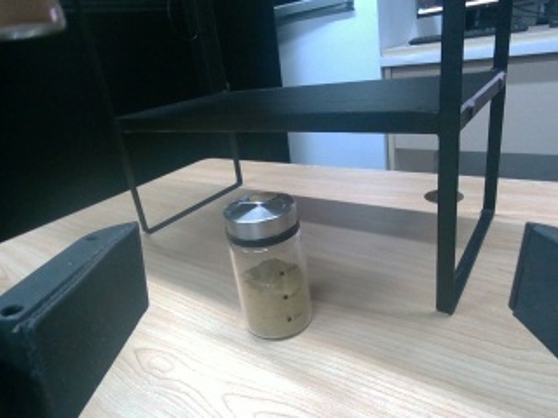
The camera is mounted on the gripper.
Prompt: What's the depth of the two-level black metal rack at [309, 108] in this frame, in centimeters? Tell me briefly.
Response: In camera coordinates, the two-level black metal rack at [309, 108] has a depth of 41.5 cm.

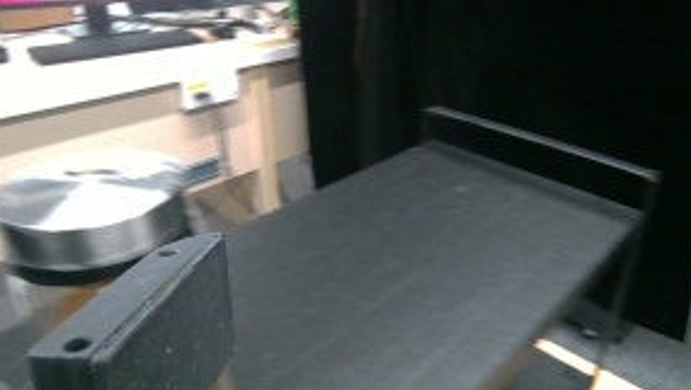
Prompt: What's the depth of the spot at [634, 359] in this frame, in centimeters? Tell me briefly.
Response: In camera coordinates, the spot at [634, 359] has a depth of 125.6 cm.

